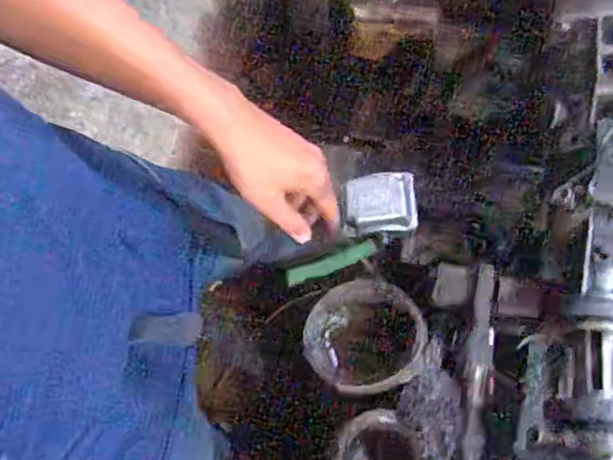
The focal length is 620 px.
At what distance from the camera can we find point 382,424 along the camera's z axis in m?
0.621

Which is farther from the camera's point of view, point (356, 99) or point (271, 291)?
point (356, 99)

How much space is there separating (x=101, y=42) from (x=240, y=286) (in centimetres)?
31.2

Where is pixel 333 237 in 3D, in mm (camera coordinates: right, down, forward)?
(31, 9, 729)

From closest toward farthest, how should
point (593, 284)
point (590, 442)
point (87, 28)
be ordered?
point (87, 28) → point (590, 442) → point (593, 284)

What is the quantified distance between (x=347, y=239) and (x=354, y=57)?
0.304m

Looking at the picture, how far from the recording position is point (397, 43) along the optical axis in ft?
2.784

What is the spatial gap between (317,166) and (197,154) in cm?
25.3

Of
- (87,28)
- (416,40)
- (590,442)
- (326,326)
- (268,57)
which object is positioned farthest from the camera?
(268,57)

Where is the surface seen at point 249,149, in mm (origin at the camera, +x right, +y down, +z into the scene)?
(-44, -61, 477)

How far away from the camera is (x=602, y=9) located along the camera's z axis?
586mm

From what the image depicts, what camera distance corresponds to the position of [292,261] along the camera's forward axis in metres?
0.724

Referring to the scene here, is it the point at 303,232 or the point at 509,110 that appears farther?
the point at 509,110

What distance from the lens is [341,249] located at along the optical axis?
2.357 feet

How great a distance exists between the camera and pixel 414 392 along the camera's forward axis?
61.1 cm

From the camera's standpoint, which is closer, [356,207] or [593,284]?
[593,284]

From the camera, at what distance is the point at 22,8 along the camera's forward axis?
394 mm

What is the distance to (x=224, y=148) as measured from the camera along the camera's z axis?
0.475m

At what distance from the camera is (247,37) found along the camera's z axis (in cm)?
91.0

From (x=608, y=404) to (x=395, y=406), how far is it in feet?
0.666

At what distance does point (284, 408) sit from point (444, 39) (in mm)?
511

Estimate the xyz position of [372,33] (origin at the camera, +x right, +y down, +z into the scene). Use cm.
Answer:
(9.2, -27.3, 85.6)

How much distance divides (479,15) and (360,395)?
1.614 feet
